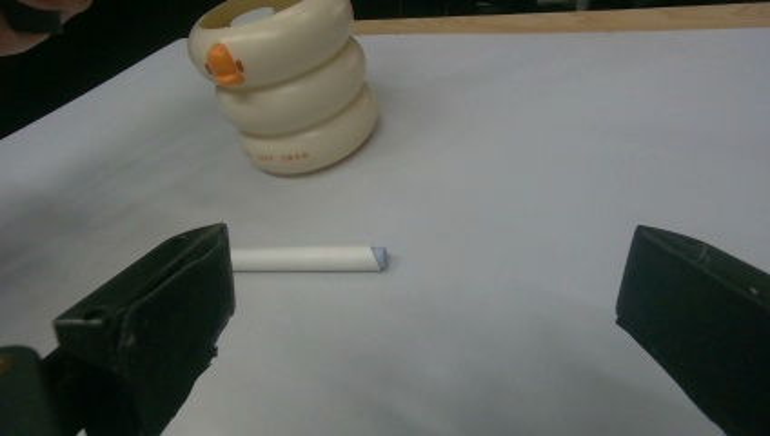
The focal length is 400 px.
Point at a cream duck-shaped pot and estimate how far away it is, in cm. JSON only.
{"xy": [282, 62], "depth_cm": 21.3}
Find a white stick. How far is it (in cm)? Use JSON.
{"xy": [351, 258], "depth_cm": 19.6}
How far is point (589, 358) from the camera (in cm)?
14.7
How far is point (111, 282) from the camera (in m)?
0.06
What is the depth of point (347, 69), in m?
0.24
